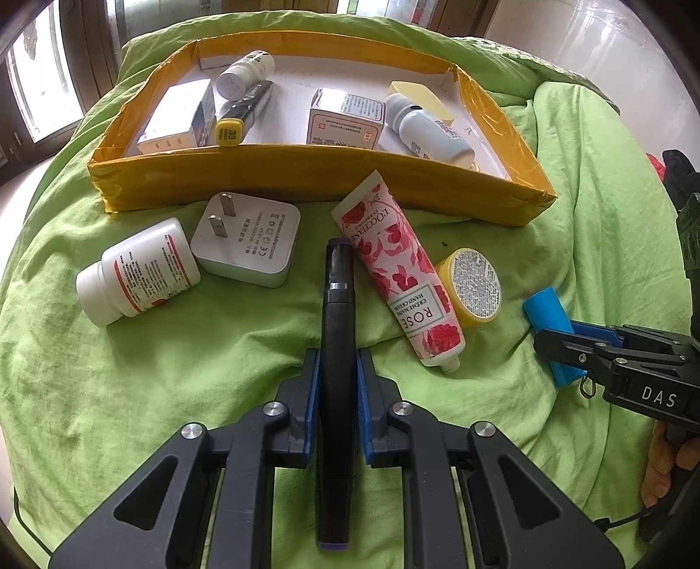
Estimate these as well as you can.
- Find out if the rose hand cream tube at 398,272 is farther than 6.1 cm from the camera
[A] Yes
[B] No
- A
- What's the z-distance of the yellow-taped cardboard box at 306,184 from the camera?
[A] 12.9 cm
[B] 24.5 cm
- A
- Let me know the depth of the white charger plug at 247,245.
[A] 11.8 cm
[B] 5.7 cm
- A
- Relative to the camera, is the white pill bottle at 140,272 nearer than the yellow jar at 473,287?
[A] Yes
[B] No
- A
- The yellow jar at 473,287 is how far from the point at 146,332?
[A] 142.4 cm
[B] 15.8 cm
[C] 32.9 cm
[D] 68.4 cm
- B
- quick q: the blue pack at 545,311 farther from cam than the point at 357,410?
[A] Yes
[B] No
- A
